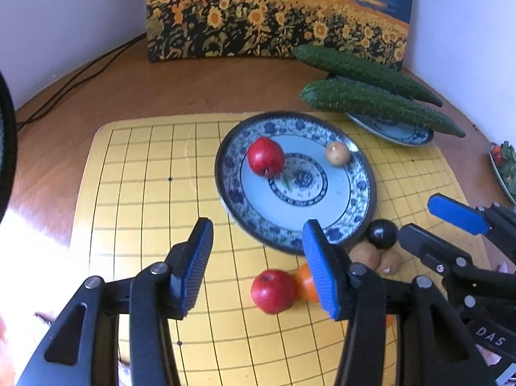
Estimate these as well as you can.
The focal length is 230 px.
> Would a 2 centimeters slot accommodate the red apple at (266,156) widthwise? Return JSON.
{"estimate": false}
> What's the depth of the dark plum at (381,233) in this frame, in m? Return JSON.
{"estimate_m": 0.160}
